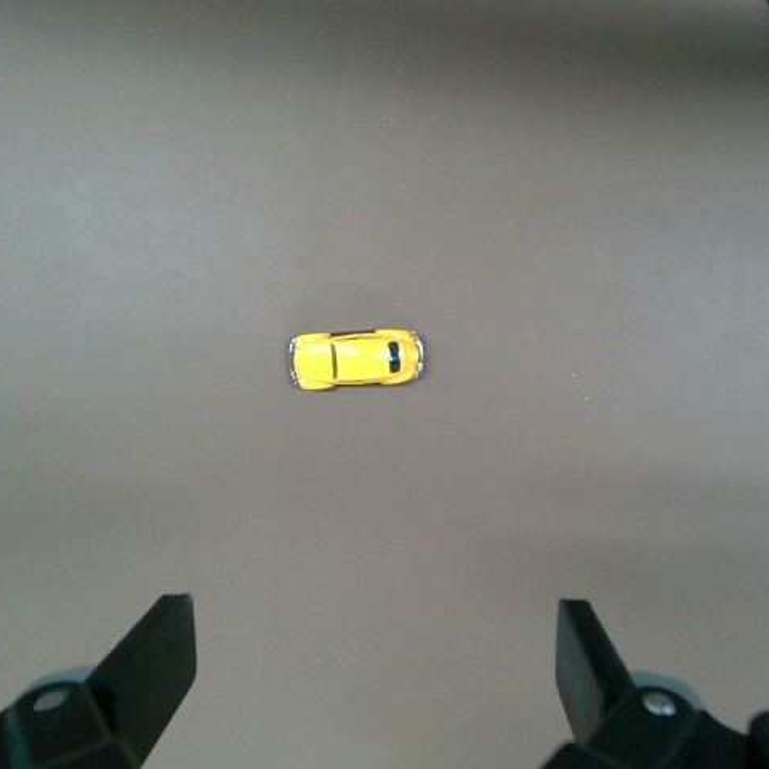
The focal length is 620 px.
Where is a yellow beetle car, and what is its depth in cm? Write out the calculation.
Location: (383, 356)
Endpoints: (289, 363), (421, 354)
Size in the image = √((421 − 289)² + (363 − 354)²) = 132 px
Real size ≈ 11.2 cm
Distance from the camera = focal length × real size ÷ size in the image = 620 × 11.2 ÷ 132 = 52.6 cm
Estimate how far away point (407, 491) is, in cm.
54.7
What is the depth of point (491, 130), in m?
0.519
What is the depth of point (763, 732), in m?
0.096
